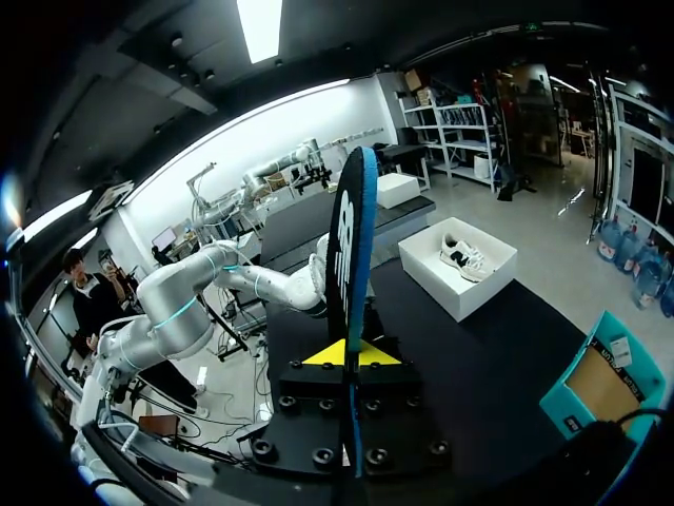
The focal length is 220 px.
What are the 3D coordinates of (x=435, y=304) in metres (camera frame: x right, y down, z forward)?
(0.300, 0.162, 0.752)

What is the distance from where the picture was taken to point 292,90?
3.434 metres

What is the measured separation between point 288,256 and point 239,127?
12.885 ft

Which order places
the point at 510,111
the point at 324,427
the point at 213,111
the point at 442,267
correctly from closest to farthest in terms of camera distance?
the point at 324,427 → the point at 442,267 → the point at 510,111 → the point at 213,111

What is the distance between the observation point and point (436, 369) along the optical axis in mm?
554

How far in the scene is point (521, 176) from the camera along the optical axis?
8.800 feet

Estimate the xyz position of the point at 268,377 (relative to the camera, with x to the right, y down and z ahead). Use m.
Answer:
(-0.701, 0.981, 1.548)

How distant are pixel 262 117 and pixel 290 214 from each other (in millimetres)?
3079

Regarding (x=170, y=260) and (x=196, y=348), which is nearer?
(x=196, y=348)

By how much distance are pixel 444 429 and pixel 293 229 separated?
5.749ft

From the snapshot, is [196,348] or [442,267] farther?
[442,267]

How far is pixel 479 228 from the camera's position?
7.546 feet

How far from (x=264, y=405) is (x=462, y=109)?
444.0 cm

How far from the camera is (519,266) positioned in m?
1.630

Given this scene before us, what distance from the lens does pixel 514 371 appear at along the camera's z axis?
438 mm

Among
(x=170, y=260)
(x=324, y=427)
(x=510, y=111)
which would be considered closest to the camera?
(x=324, y=427)

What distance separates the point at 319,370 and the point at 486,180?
3.850 m

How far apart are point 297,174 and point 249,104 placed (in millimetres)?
1934

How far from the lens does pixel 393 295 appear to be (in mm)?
857

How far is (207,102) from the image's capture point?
2.541m

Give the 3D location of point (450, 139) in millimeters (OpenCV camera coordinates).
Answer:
(1921, -2359, 3596)

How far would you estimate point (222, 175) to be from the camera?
3.826 meters

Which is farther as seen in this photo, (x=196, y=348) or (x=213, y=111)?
(x=213, y=111)
